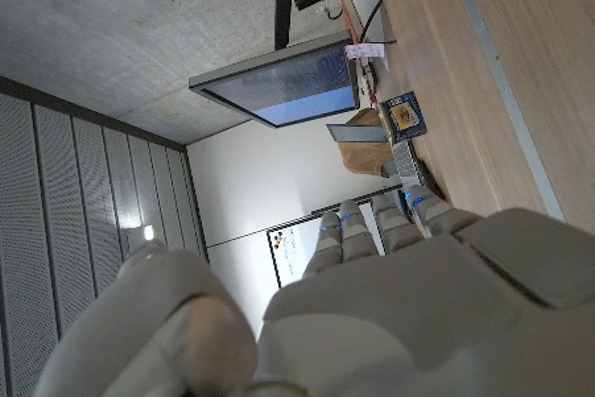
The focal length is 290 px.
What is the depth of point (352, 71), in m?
0.760
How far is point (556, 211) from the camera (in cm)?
23.7
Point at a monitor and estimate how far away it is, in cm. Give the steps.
Pixel: (289, 87)
Edges: (223, 104), (354, 68)
Apparent size = √((354 − 223)² + (104 − 68)²) = 136 px
True size ≈ 36.1 cm
Depth = focal length × true size / apparent size = 290 × 36.1 / 136 = 77.0 cm
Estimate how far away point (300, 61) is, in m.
0.630
